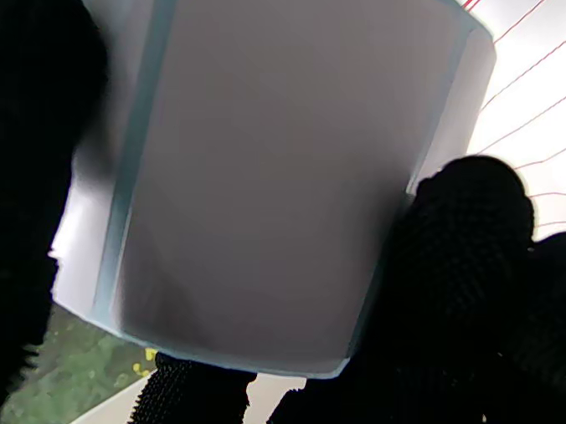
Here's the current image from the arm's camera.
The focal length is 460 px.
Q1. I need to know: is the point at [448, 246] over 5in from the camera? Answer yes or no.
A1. No

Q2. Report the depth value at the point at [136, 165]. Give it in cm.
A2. 7.6

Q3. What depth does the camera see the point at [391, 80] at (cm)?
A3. 8.2

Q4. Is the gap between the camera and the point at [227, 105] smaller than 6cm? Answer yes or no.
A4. No

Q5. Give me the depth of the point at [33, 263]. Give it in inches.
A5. 2.4

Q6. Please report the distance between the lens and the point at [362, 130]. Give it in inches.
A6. 3.3

